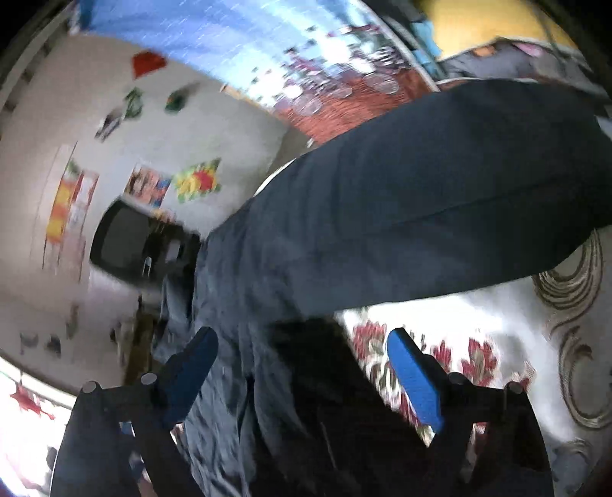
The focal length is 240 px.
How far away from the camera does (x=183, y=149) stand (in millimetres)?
1605

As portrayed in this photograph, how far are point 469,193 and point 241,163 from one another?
6.830 feet

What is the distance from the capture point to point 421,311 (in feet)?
0.518

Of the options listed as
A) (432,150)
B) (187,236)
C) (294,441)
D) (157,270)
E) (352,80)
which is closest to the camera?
(432,150)

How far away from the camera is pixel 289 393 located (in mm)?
199

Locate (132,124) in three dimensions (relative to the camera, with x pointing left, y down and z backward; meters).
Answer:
(1.415, -1.175, -1.302)

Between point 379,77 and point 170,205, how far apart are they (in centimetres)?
179.3

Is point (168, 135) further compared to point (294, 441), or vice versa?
point (168, 135)

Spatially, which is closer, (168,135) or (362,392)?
(362,392)

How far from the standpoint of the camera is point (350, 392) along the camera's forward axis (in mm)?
186

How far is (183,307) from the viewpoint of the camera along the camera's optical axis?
1.699 ft

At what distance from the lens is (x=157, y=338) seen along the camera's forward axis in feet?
1.731

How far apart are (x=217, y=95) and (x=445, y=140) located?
221.7 cm

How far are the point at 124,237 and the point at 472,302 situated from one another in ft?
4.380

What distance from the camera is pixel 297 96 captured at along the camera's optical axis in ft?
2.273

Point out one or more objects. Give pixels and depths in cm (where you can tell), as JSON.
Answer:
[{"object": "bedspread", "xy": [497, 344], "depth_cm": 9.9}, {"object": "jacket", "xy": [383, 210]}]

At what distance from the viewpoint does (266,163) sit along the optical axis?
6.493 ft

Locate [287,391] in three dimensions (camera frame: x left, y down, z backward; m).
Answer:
(0.014, 0.120, -0.202)
